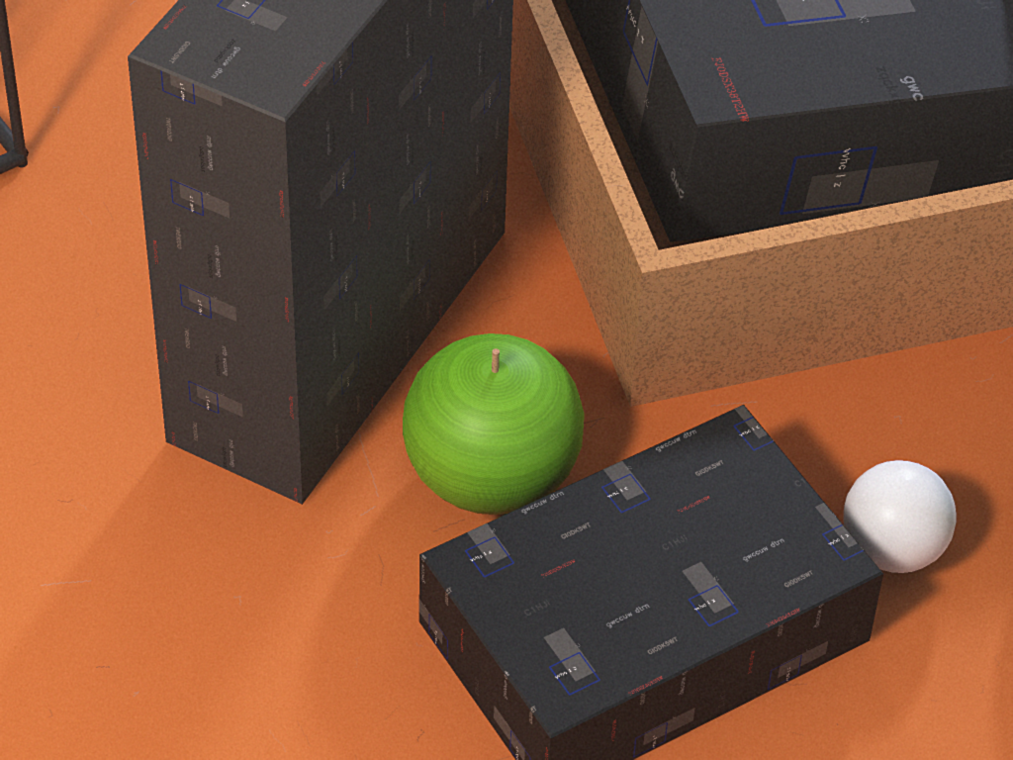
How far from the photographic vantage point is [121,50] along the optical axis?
123.6 centimetres

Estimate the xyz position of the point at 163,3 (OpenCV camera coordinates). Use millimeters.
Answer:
(-143, -157, 1254)

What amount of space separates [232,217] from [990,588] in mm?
305

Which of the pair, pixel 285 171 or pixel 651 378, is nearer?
pixel 285 171

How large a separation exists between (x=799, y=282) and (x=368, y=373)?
161mm

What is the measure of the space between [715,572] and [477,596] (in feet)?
0.269

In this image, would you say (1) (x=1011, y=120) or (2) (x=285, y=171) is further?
(1) (x=1011, y=120)

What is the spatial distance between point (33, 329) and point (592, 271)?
0.213 m

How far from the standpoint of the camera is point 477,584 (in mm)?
1016

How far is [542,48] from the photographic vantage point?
114.4cm

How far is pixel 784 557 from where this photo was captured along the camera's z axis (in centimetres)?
102.7

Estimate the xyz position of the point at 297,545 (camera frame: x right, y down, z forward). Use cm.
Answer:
(-7.5, 5.9, 107.7)

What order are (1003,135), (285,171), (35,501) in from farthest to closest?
1. (1003,135)
2. (35,501)
3. (285,171)

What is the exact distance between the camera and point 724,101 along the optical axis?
111.3 cm

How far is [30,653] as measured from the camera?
41.10 inches

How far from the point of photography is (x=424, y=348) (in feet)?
3.731

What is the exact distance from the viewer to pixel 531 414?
104.7 cm

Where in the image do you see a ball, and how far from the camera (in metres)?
[900,516], 1.047 metres
